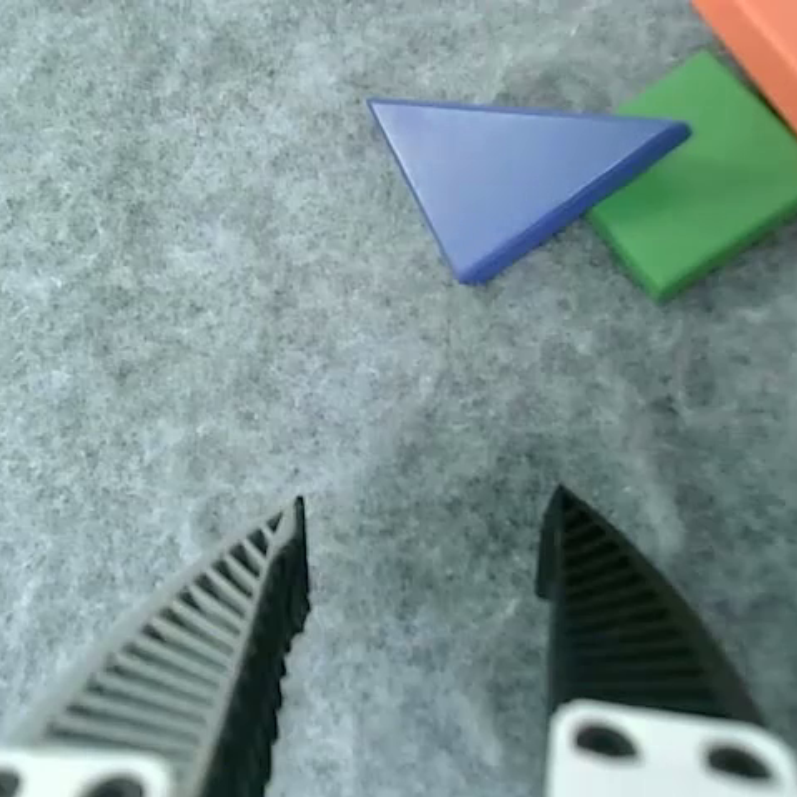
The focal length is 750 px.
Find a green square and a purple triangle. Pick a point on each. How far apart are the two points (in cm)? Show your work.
Green square: pixel (712, 183), depth ≈ 13.8 cm
Purple triangle: pixel (513, 175), depth ≈ 14.3 cm
Offset in the image plane ≈ 3.6 cm
Depth offset = 14.3 - 13.8 = 0.5 cm
Distance = sqrt(offset in the image plane^2 + depth offset^2) = sqrt(3.6^2 + 0.5^2) = 3.6 cm
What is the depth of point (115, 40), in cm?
19.6
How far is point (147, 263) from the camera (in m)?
0.180
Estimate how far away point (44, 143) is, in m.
0.195
